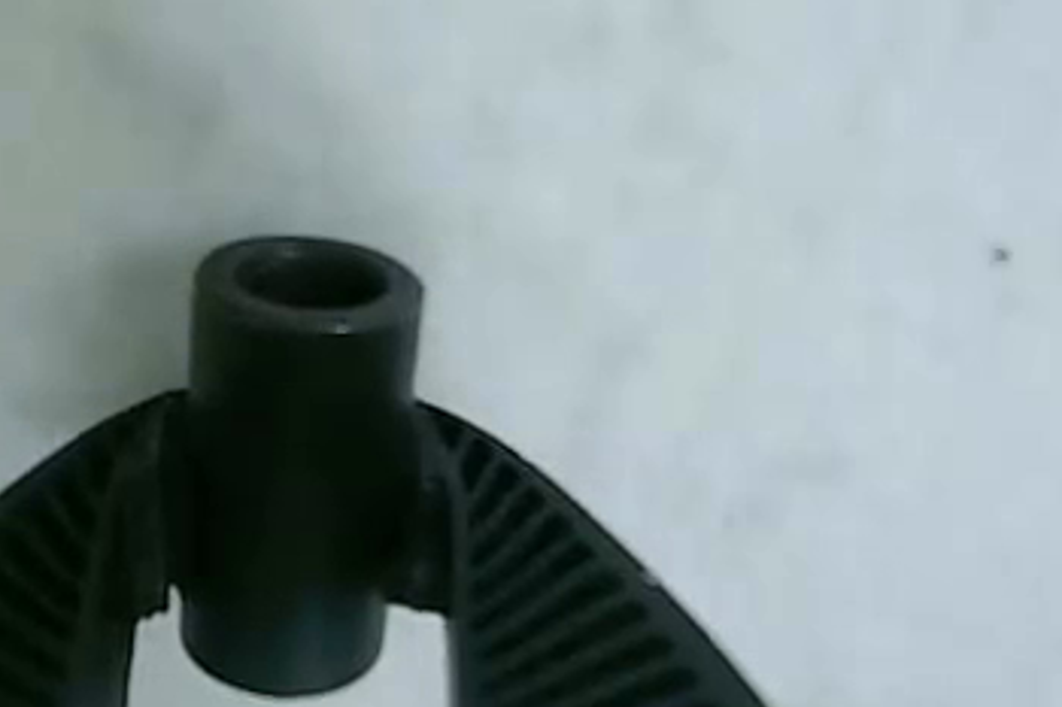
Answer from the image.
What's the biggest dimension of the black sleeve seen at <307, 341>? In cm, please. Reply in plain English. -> The actual length of the black sleeve seen at <307, 341> is close to 4.4 cm.
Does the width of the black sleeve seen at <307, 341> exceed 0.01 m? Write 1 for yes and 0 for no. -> 1
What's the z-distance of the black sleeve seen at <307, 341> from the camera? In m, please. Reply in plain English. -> In this image, the depth of the black sleeve seen at <307, 341> is roughly 0.117 m.
